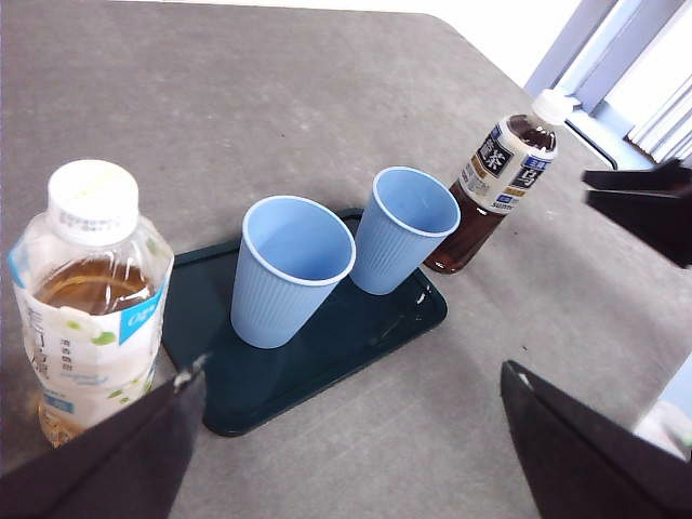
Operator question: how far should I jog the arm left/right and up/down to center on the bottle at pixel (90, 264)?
Left 10.6 cm, then up 0.1 cm.
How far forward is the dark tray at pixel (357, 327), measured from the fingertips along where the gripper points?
Around 29.9 cm.
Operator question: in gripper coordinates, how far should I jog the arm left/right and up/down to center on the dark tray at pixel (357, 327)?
Right 0.2 cm, then down 14.6 cm.
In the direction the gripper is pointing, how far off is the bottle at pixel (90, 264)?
Around 7.8 cm.
